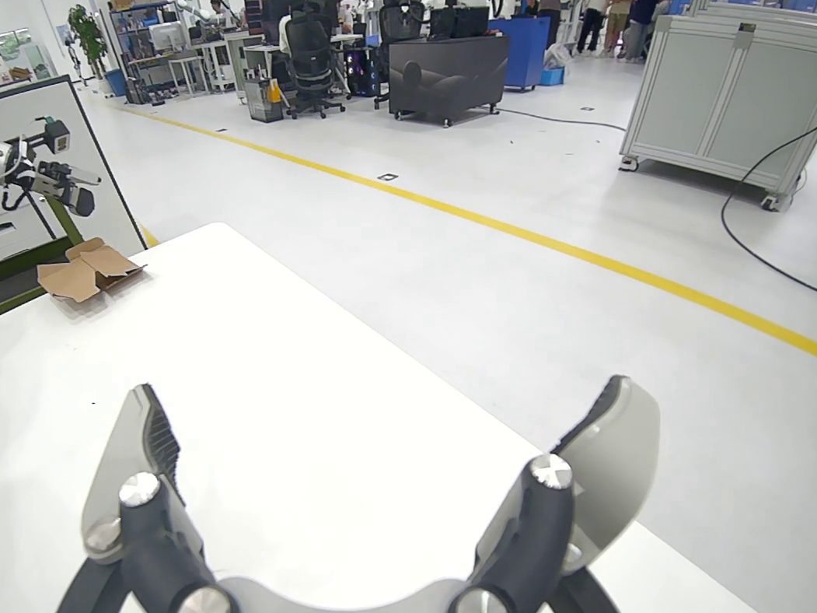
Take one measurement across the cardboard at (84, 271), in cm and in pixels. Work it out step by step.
Physical size: about 12.9 cm
Opposite edges: (48, 291), (118, 253)
Size in pixels = sqrt((118 - 48)^2 + (291 - 253)^2) = 80 px
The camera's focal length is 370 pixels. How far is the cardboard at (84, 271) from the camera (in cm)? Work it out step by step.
Distance from the camera = focal length * physical size / size in pixels = 370 * 12.9 / 80 = 59.7 cm
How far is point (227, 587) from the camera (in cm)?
6.0
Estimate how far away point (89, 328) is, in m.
0.550
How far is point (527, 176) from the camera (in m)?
2.362
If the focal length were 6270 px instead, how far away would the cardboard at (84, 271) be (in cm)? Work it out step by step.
Distance from the camera = focal length * physical size / size in pixels = 6270 * 12.9 / 80 = 1011.0 cm
